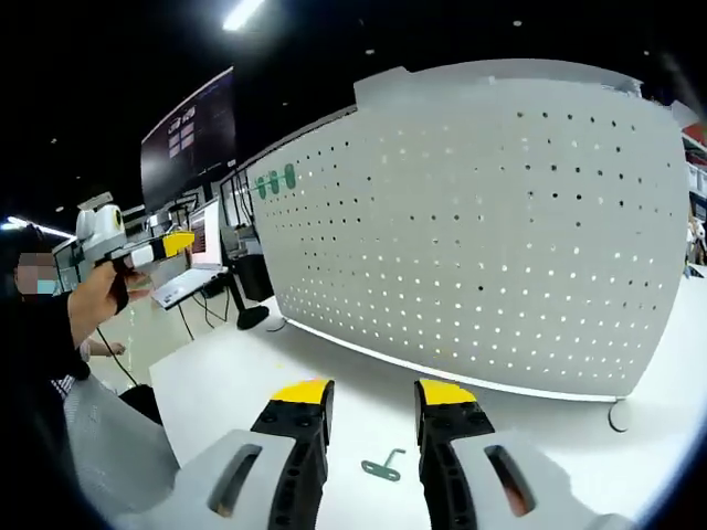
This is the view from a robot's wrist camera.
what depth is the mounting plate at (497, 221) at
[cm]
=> approximately 19.8 cm
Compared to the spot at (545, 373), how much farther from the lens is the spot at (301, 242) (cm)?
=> approximately 18.0 cm
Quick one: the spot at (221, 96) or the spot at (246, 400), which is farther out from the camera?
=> the spot at (221, 96)
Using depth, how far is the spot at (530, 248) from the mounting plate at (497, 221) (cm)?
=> approximately 4.3 cm
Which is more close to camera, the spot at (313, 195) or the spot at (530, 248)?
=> the spot at (530, 248)
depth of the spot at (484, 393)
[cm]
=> approximately 25.8 cm
